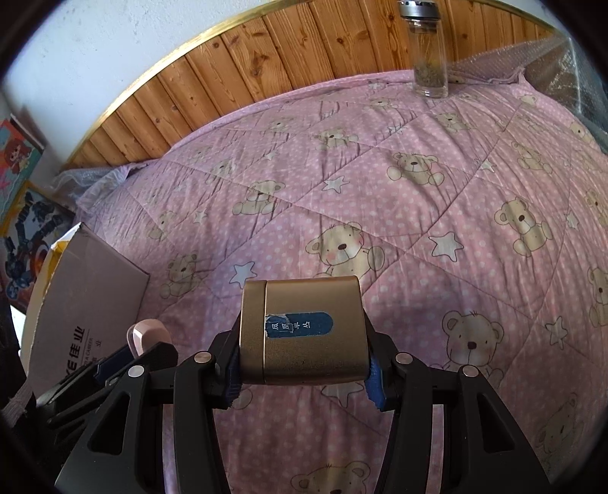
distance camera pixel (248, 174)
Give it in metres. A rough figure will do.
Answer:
0.30 metres
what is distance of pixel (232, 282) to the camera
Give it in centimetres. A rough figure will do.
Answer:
21 centimetres
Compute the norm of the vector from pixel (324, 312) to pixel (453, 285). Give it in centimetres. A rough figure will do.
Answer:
11 centimetres
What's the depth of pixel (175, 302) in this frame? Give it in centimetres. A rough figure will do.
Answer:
22 centimetres
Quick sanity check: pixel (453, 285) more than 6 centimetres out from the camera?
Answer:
yep
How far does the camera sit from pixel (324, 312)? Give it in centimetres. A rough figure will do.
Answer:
9 centimetres
